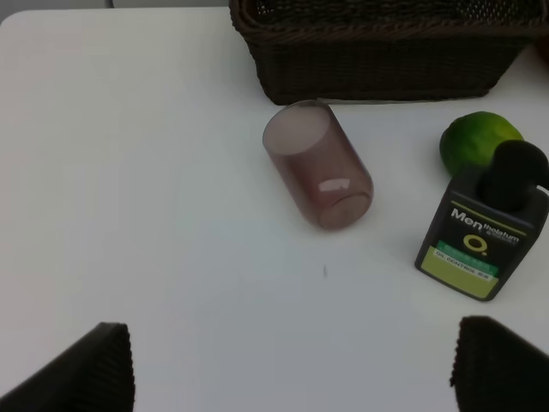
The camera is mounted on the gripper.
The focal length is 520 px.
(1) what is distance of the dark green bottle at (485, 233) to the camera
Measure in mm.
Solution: approx. 341 mm
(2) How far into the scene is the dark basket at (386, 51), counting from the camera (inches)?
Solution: approx. 18.5 in
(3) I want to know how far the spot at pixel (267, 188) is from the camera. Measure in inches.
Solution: approx. 18.5 in
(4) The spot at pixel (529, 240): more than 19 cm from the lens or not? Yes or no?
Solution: yes
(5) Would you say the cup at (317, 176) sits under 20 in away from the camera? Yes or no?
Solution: yes
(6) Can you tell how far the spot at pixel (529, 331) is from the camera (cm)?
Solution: approx. 39.1 cm
